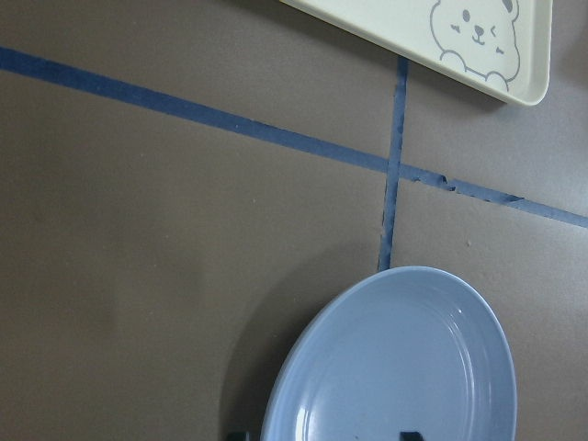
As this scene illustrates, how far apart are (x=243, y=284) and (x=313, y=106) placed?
0.113 m

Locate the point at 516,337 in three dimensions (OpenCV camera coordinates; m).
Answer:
(0.178, 0.092, 0.342)

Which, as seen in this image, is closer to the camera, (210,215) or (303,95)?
(210,215)

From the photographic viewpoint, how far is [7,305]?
7.10 inches

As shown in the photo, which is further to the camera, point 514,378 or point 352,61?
point 514,378

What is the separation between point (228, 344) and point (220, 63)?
0.490 feet

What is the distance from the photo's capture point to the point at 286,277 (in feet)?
0.802

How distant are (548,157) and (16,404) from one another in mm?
410

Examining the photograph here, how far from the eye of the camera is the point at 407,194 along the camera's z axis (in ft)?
0.953

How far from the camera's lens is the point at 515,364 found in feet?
1.116

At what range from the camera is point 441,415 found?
0.293 metres

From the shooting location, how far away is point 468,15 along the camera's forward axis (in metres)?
0.318

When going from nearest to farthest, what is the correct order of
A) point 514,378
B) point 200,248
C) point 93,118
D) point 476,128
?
point 93,118
point 200,248
point 514,378
point 476,128

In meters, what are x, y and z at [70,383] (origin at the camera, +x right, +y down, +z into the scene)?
(-0.100, 0.072, 0.191)

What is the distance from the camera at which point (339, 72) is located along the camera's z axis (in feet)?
0.872

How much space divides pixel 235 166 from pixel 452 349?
0.197m

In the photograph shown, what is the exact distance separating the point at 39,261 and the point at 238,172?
0.338 ft

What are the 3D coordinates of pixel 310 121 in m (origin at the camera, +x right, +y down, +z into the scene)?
(0.010, -0.060, 0.255)

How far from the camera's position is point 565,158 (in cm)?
38.2

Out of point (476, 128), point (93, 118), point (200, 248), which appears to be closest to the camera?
point (93, 118)

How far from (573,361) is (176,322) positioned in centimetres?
35.8

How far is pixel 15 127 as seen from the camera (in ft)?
0.601

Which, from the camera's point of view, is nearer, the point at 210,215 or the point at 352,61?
the point at 210,215
